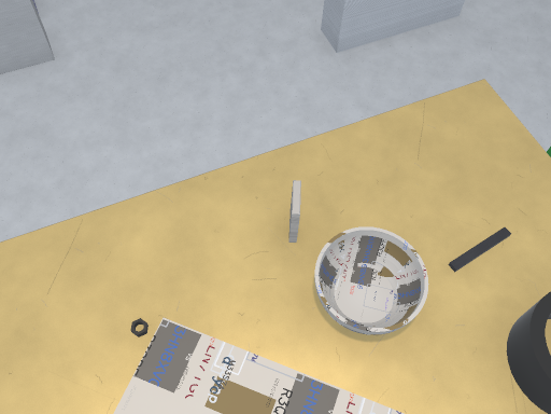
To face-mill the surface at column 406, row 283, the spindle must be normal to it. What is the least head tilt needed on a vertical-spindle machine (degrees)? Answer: 58
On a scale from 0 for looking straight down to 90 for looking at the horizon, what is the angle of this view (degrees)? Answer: 31
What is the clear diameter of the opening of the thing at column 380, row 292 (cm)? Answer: 9
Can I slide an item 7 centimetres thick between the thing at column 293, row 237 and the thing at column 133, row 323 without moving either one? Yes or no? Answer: Yes
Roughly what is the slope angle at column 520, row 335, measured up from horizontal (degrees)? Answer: 90
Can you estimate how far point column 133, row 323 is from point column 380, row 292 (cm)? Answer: 22
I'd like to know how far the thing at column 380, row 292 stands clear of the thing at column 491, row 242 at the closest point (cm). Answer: 5
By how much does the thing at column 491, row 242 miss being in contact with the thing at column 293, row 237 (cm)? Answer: 14
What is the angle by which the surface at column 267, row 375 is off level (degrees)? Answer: 0
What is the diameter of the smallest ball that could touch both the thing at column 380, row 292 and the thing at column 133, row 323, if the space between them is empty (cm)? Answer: 15
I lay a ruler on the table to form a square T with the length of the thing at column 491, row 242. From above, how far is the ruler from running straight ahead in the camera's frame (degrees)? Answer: 33
